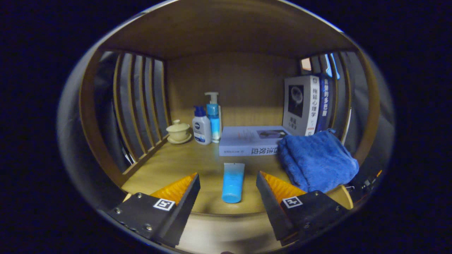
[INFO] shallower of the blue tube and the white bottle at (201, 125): blue tube
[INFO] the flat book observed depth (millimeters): 309
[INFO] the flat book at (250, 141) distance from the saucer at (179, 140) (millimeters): 229
